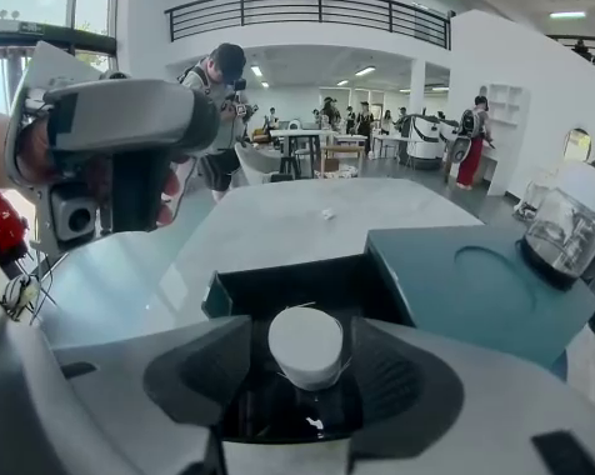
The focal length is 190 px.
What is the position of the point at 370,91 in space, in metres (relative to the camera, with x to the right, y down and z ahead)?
(1.765, -3.514, 3.632)

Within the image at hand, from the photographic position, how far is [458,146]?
220.2cm

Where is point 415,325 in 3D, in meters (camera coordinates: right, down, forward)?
(0.066, 0.051, 0.091)

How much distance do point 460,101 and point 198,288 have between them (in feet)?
15.675

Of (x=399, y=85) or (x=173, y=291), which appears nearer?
(x=173, y=291)

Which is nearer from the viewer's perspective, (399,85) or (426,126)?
(426,126)

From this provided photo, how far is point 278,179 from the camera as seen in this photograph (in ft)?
3.475

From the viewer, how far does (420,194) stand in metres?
0.489

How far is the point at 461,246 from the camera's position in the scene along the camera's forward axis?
0.133m

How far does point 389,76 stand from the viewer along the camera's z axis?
10.995 feet

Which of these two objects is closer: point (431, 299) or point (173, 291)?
point (431, 299)

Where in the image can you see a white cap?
(308, 344)

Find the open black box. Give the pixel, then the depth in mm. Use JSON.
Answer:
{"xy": [278, 280], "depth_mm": 176}

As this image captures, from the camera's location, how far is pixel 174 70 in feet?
8.060

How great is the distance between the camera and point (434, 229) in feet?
0.517

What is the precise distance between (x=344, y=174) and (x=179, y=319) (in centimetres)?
166.0

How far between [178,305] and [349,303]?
21.6cm

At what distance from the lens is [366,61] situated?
292.5cm

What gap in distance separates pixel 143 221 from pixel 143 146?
0.209 ft
